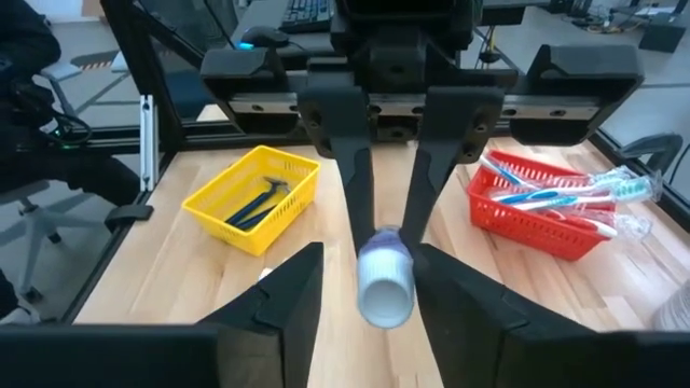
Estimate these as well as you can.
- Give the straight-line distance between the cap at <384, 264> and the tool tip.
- 0.010 m
